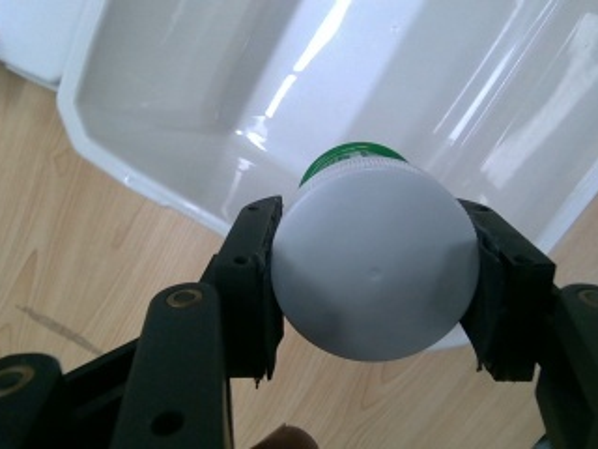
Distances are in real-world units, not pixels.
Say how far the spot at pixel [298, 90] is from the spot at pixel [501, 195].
A string stretched from the spot at pixel [298, 90] to the spot at pixel [501, 195] would measure 0.146 metres.
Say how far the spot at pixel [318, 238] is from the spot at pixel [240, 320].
A string stretched from the spot at pixel [318, 238] to the spot at pixel [240, 320] would measure 0.022 metres.
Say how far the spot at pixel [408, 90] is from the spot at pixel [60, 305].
A string stretched from the spot at pixel [408, 90] to the spot at pixel [60, 305] would measure 0.302 metres.
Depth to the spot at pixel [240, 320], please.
The picture puts the spot at pixel [240, 320] at a depth of 0.080 metres.
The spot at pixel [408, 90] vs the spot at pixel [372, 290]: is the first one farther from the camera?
Yes.
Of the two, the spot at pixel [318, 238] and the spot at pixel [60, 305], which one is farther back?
Of the spot at pixel [318, 238] and the spot at pixel [60, 305], the one farther from the camera is the spot at pixel [60, 305].
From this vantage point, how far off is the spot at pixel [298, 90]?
The spot at pixel [298, 90] is at a depth of 0.255 metres.
